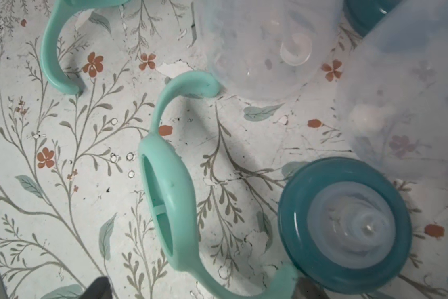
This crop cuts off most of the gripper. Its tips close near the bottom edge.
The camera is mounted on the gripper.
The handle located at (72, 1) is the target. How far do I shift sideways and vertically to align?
0.095 metres to the left, then 0.084 metres up.

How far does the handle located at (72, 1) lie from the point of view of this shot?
~0.194 metres.

